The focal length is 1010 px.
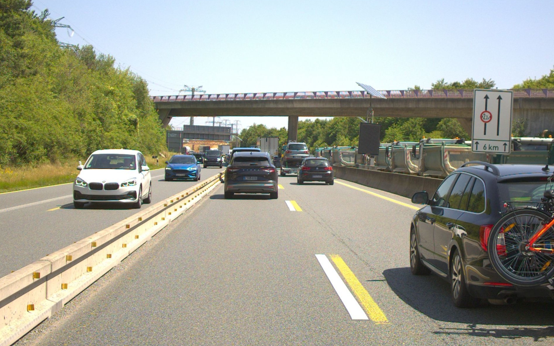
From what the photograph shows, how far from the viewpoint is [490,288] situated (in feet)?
27.4

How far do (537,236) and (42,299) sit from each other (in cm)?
427

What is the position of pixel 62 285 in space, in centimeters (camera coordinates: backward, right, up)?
(-972, -207, -108)

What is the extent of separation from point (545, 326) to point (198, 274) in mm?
5060

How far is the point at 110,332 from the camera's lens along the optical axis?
8486 mm

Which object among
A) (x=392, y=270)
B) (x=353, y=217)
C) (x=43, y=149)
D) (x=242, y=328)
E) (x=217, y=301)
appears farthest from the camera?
(x=43, y=149)

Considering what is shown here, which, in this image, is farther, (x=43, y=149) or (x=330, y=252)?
(x=43, y=149)

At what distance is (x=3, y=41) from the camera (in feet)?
188

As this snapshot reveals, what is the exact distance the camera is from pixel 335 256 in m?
14.9

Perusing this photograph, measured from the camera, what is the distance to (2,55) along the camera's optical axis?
180 feet

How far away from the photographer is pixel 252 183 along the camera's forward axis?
33.1 m

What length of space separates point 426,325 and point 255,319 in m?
1.55

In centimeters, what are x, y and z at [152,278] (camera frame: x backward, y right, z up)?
(-1218, -151, -127)

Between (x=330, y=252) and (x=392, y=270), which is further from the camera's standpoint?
(x=330, y=252)

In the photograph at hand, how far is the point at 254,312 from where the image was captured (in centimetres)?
954

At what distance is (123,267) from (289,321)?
14.4ft

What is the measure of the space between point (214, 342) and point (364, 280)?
4445mm

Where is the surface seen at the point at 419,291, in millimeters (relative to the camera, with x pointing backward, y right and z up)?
(-11231, 1589, -1314)

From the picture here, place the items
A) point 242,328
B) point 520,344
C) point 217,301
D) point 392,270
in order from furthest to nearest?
point 392,270 > point 217,301 > point 242,328 > point 520,344

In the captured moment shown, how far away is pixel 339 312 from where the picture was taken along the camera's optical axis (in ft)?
31.9

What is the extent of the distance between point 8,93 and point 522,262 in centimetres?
4483

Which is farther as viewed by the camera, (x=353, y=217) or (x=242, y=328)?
(x=353, y=217)

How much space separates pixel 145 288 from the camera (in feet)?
36.8
